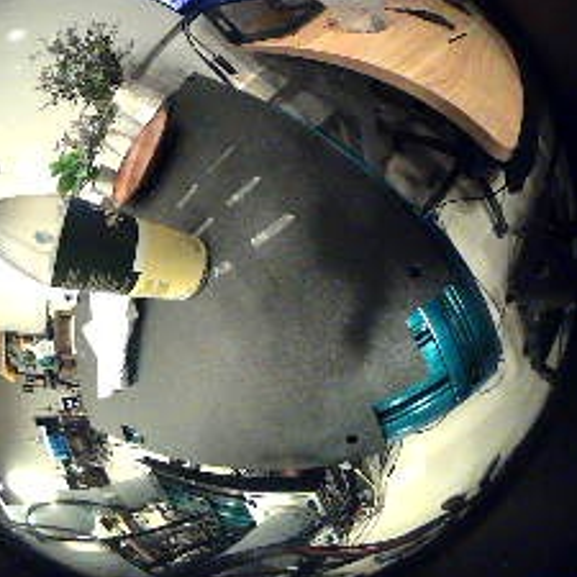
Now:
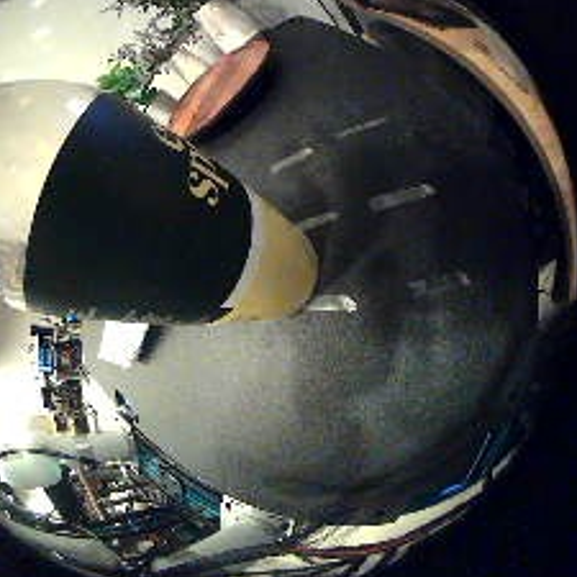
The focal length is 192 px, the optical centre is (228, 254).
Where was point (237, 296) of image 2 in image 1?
[138, 264]
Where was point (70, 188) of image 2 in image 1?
[67, 226]
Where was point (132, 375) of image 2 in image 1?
[129, 400]
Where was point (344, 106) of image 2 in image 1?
[214, 145]
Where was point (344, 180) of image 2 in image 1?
[215, 196]
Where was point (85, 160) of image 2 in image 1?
[70, 219]
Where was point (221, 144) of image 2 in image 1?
[151, 199]
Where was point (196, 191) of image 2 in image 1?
[106, 223]
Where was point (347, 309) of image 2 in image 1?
[230, 269]
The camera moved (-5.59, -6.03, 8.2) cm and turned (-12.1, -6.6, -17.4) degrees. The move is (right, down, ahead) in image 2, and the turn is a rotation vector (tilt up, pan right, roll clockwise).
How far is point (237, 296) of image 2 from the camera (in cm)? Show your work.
Same point in image 1: (138, 264)
Lens distortion: small
Without the rotation = (138, 264) rotated by (12.1, 6.6, 17.4) degrees = (169, 200)
Parallax in y = 200 − 296 = -96 px
Pixels from centre = 200 − 254 = -54 px
Depth = (focal length × move down − pixels from centre × move ahead) ÷ parallax = (192 × (-6.03) − (-54) × 8.2) ÷ (-96) = (-1157.76 − (-442.8)) ÷ (-96) = -714.96 ÷ (-96) = 7.4 cm
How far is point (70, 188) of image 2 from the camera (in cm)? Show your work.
Same point in image 1: (67, 226)
Lens distortion: too large to triangulate
Depth by eye ≈ 2.7 cm
